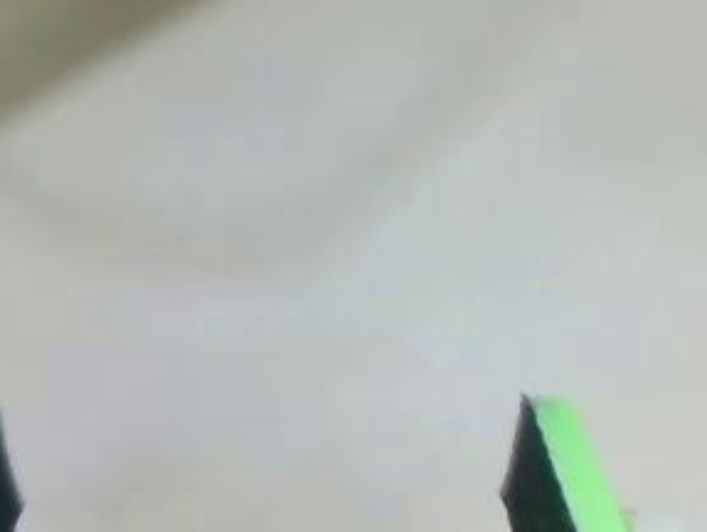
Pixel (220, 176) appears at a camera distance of 416 mm.
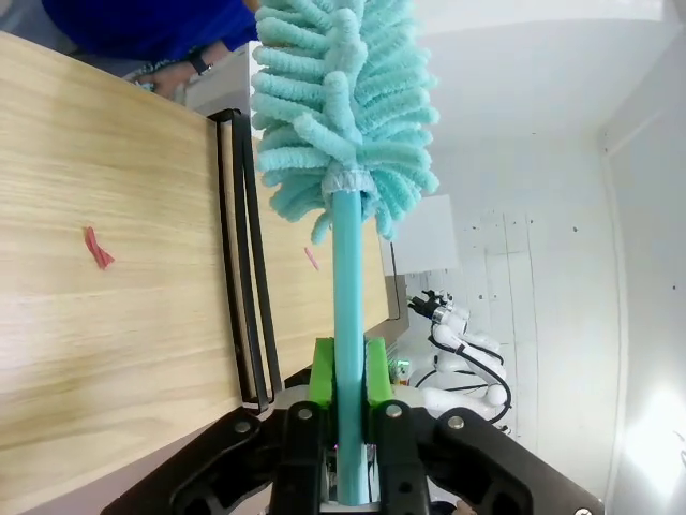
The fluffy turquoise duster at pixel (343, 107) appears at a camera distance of 120 mm.
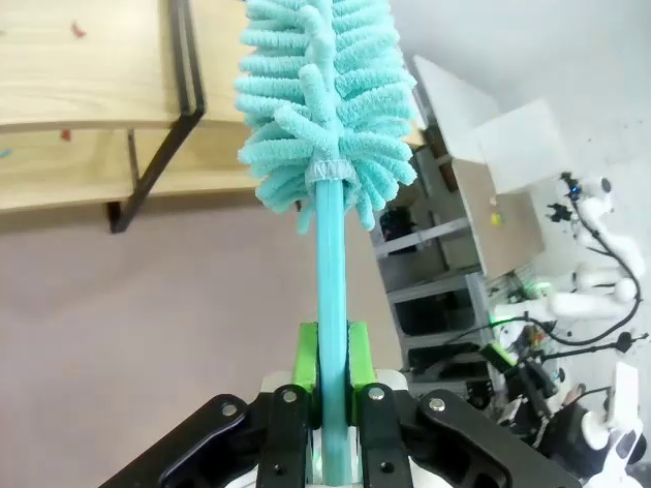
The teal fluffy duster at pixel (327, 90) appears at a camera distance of 123 mm.
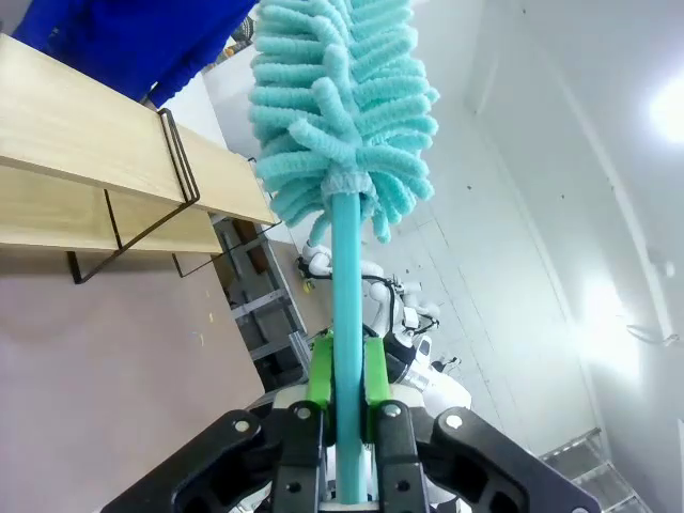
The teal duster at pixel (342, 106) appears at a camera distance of 121 mm.
